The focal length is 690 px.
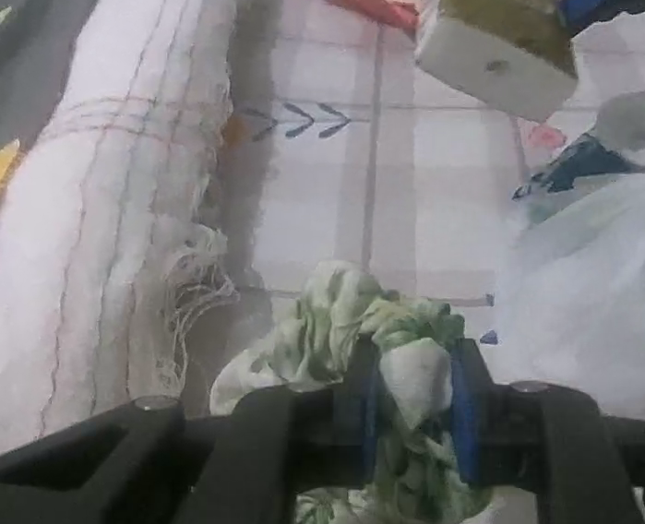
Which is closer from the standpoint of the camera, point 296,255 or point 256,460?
point 256,460

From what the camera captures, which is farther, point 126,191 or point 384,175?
point 384,175

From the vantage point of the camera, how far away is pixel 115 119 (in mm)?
289

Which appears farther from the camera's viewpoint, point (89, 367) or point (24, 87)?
point (24, 87)

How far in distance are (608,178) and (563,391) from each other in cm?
17.2

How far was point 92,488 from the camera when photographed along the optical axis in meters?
0.074

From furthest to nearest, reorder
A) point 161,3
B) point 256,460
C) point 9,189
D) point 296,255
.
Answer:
1. point 161,3
2. point 296,255
3. point 9,189
4. point 256,460

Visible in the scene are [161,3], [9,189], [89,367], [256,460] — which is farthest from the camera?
[161,3]

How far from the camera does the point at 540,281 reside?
25.7 centimetres

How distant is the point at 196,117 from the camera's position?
31.1cm

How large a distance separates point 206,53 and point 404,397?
0.261 meters

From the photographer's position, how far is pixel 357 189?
13.46 inches

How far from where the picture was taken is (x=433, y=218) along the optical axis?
1.064ft

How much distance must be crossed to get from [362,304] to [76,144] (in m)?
0.183

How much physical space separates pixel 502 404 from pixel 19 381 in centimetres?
15.7

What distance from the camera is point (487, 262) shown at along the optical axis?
301 millimetres

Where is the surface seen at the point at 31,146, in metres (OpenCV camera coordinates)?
(-0.132, -0.049, 0.288)

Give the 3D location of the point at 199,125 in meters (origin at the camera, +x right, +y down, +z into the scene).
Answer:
(-0.058, -0.062, 0.311)

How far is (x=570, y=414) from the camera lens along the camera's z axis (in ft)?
0.298

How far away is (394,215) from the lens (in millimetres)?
327

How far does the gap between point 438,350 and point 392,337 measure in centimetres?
1.1

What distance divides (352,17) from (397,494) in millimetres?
406

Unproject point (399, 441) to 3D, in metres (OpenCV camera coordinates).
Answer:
(0.014, 0.034, 0.128)
